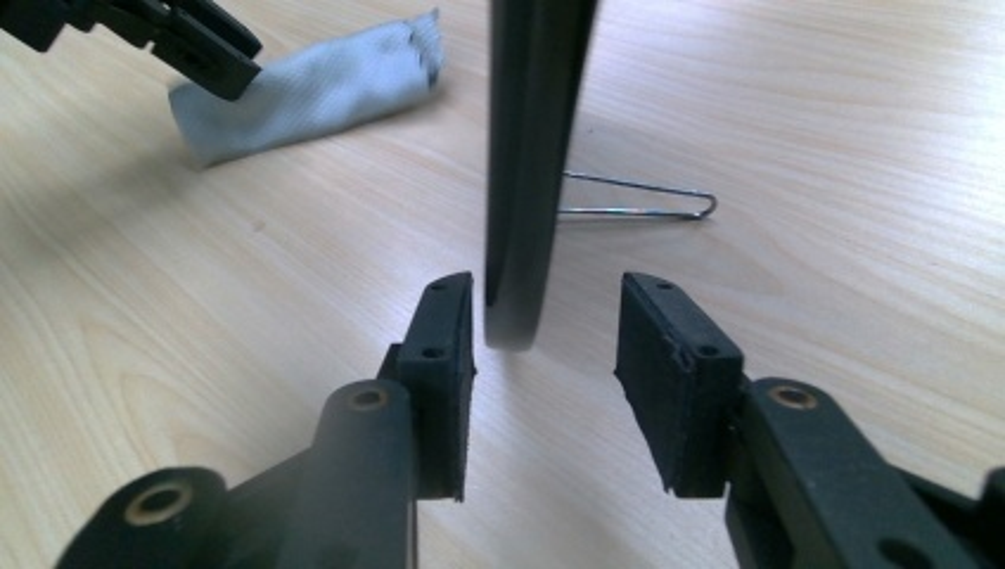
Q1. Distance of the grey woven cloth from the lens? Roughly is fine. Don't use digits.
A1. two hundred fifty-nine millimetres

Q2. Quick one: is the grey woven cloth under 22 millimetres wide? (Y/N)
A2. N

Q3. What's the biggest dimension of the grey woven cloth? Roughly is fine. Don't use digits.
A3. one hundred thirty-nine millimetres

